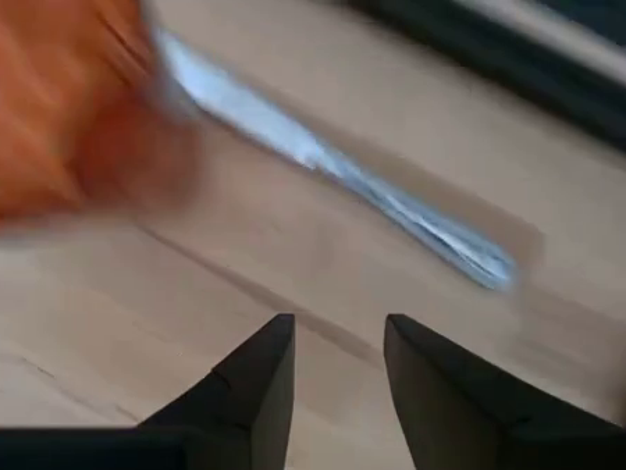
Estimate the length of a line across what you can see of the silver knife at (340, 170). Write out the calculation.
True span ≈ 20.8 cm
Edges: (165, 57), (512, 281)
Apparent span = sqrt((512 - 165)^2 + (281 - 57)^2) = 413 px
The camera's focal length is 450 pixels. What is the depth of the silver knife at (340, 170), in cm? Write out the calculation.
Depth = focal length * true span / apparent span = 450 * 20.8 / 413 = 22.7 cm
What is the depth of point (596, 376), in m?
0.223
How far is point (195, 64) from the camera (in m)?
0.226
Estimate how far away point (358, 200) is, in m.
0.225
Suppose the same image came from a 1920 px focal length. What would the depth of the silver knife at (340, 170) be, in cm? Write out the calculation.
Depth = focal length * true span / apparent span = 1920 * 20.8 / 413 = 96.7 cm
